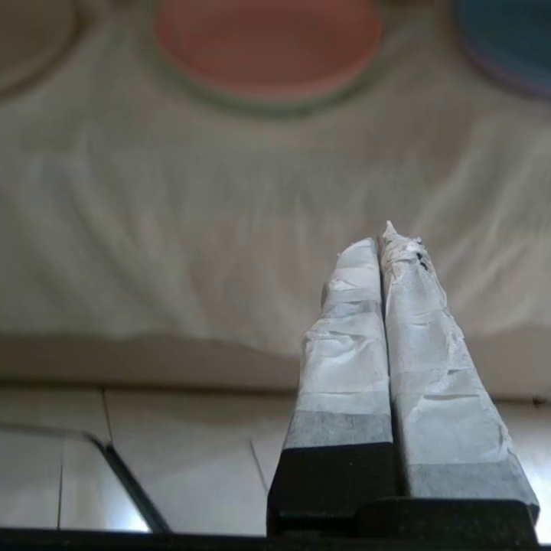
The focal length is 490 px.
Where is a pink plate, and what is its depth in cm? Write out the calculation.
Position in the image: (277, 50)
Edge pixels: (164, 50), (377, 50)
Apparent size = 377 - 164 = 213 px
True size ≈ 17.5 cm
Distance = focal length * true size / apparent size = 490 * 17.5 / 213 = 40.3 cm
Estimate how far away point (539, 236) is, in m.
0.439
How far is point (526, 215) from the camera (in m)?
0.426
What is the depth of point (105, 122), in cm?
38.6
